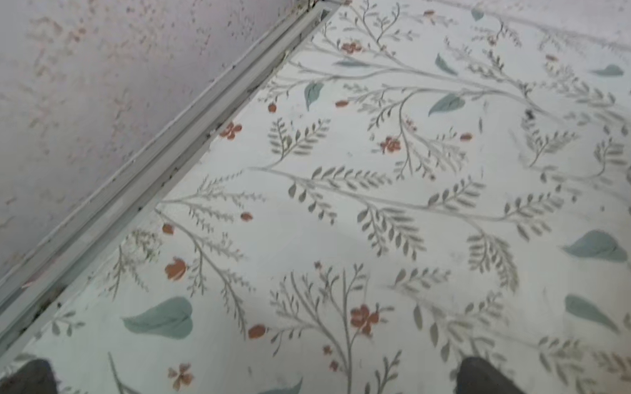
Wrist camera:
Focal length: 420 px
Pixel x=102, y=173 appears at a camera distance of 0.288m.
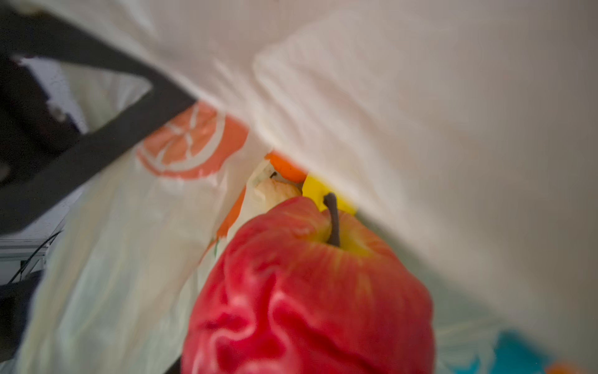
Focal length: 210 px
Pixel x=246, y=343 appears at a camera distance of 0.057m.
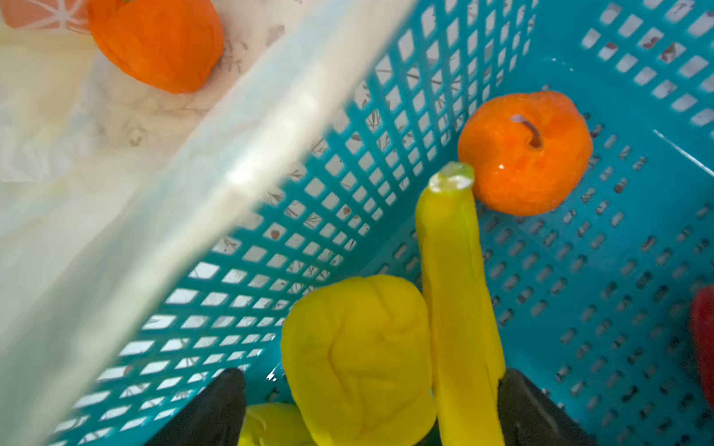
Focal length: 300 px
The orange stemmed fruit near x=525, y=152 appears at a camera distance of 0.123m.
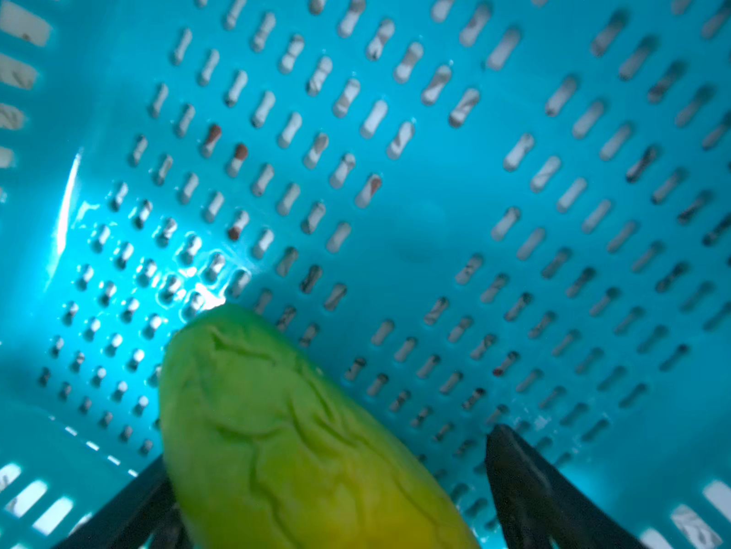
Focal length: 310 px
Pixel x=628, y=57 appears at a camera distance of 0.076m.
